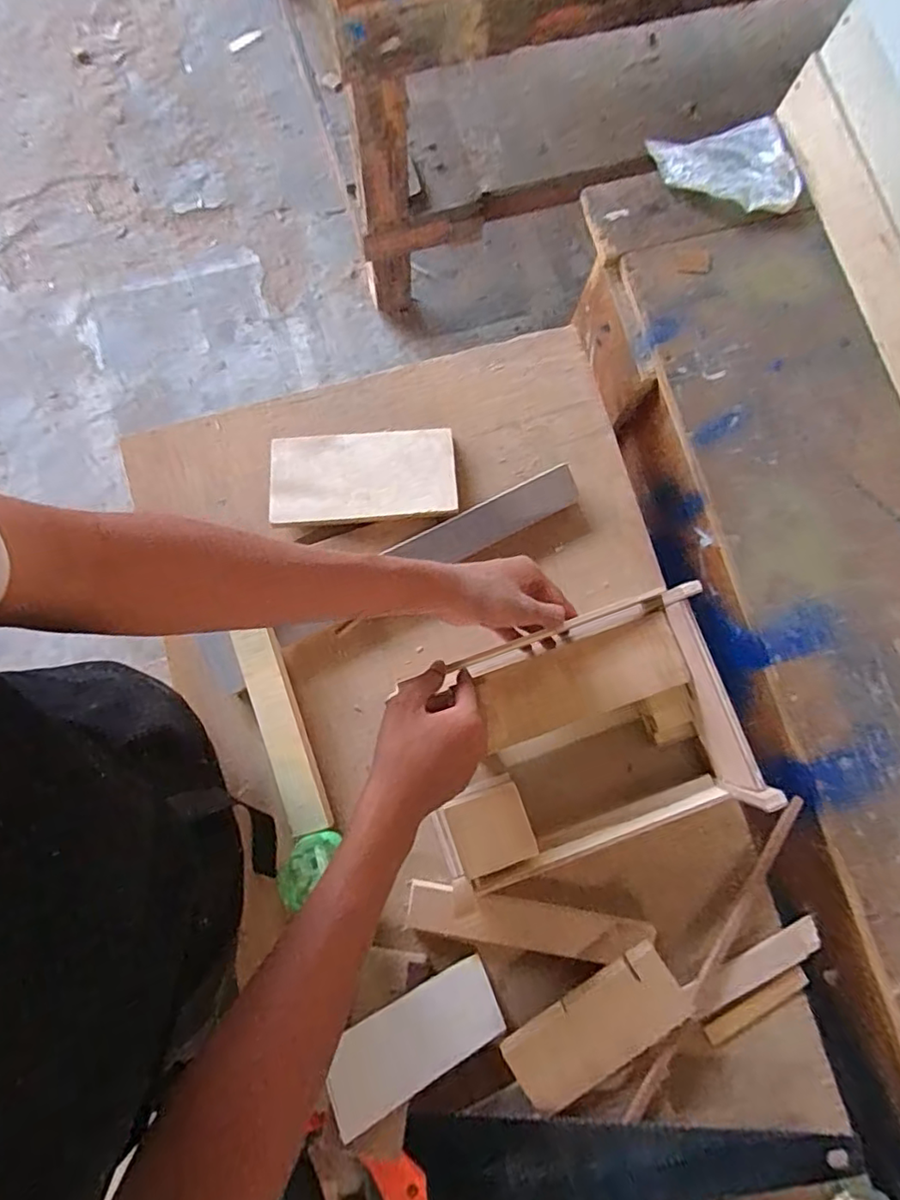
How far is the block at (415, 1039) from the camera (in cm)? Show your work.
Endpoints: (329, 1101), (491, 984)
Real size ~ 18.1 cm
Size in the image = sqrt((491 - 329)**2 + (1101 - 984)**2) = 200 px
Focal length ~ 590 px
Depth = focal length * real size / size in the image = 590 * 18.1 / 200 = 53.4 cm
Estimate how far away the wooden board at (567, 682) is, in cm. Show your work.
Endpoints: (483, 710), (677, 644)
Real size ~ 18.7 cm
Size in the image = sqrt((677 - 483)**2 + (710 - 644)**2) = 205 px
Depth = focal length * real size / size in the image = 590 * 18.7 / 205 = 53.8 cm
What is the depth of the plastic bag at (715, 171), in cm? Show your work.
Endpoints: (652, 161), (795, 162)
Real size ~ 16.7 cm
Size in the image = sqrt((795 - 652)**2 + (162 - 161)**2) = 143 px
Depth = focal length * real size / size in the image = 590 * 16.7 / 143 = 68.9 cm
